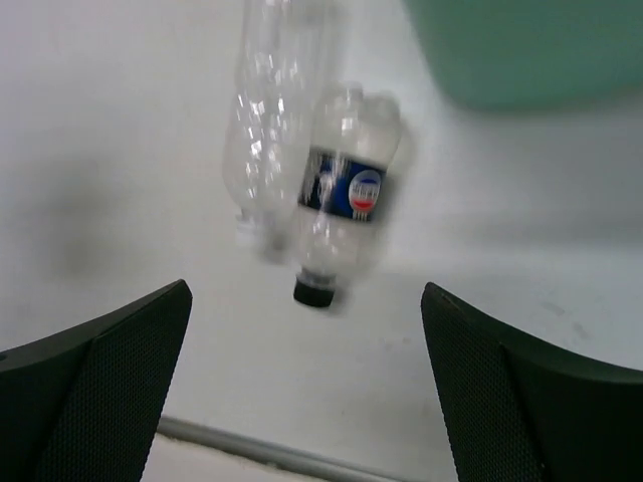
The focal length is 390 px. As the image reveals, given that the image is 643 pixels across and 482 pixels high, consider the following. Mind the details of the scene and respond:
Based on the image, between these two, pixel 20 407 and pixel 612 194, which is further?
pixel 612 194

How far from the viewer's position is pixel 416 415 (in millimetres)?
299

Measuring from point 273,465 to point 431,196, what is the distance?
267 millimetres

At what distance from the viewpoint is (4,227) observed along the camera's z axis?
0.468 meters

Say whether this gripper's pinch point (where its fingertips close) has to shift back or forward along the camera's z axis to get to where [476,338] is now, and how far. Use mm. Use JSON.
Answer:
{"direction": "back", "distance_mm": 53}

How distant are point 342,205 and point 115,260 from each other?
27.2cm

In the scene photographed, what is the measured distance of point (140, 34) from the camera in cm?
38.3

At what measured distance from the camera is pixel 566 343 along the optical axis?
26.1 centimetres

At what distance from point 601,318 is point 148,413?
0.890 feet

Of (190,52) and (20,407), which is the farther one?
(190,52)

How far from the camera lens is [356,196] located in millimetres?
261

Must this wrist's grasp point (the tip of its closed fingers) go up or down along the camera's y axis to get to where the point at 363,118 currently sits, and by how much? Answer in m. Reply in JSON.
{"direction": "up", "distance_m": 0.104}

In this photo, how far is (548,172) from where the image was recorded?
0.262 m

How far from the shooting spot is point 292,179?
0.329 m

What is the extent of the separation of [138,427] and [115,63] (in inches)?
15.96

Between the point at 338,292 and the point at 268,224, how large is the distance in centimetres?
7.8

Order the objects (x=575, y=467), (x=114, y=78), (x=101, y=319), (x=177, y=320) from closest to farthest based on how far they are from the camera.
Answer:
1. (x=575, y=467)
2. (x=101, y=319)
3. (x=177, y=320)
4. (x=114, y=78)

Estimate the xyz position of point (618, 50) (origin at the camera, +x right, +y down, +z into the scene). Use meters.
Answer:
(0.135, -0.090, 0.178)

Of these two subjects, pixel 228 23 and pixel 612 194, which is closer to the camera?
pixel 612 194

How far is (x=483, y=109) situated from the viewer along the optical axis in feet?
0.895

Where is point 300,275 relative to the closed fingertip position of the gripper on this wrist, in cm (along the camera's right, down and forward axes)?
(-0.9, 0.5, 14.4)

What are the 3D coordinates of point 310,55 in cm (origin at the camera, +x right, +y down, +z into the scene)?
(-0.9, -15.7, 32.0)

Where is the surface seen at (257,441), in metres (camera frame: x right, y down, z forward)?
(-0.057, 0.174, 0.350)

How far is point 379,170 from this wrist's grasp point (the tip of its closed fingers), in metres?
0.142

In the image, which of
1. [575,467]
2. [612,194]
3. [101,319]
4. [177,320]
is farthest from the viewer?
[612,194]

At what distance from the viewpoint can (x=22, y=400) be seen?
0.067 metres

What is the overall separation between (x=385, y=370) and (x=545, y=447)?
9.73 inches
